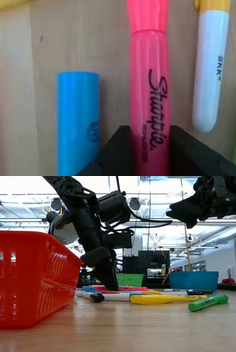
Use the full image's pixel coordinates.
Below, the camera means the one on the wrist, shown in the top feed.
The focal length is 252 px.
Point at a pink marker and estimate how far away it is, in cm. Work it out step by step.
Pixel: (149, 66)
Opposite edges: (130, 98), (169, 97)
Apparent span = √((169 − 130)² + (98 − 97)²) = 39 px
Physical span ≈ 1.5 cm
Distance from the camera = focal length × physical span / apparent span = 252 × 1.5 / 39 = 9.7 cm
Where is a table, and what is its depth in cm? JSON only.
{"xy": [83, 13], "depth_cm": 11.8}
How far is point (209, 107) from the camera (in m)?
0.102
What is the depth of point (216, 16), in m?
0.103
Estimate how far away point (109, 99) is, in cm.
11.3
